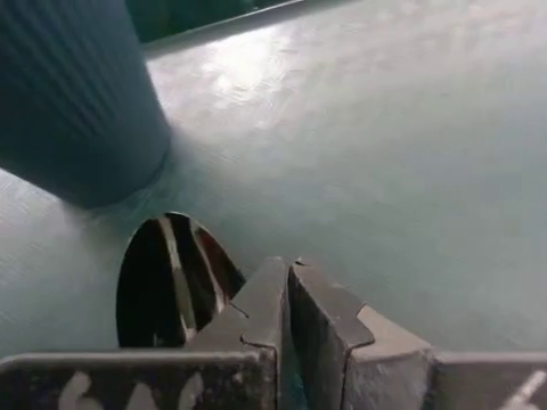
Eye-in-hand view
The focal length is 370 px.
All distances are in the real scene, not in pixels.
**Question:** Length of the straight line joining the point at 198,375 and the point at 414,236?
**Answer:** 4.3 in

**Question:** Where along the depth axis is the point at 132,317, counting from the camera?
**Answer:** 4.8 in

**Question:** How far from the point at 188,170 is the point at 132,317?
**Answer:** 2.3 in

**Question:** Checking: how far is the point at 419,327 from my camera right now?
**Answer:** 4.6 in

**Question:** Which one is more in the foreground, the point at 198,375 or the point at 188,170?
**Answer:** The point at 198,375

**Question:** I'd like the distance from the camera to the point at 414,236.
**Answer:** 5.1 in

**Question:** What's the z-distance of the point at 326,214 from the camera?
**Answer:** 5.3 in

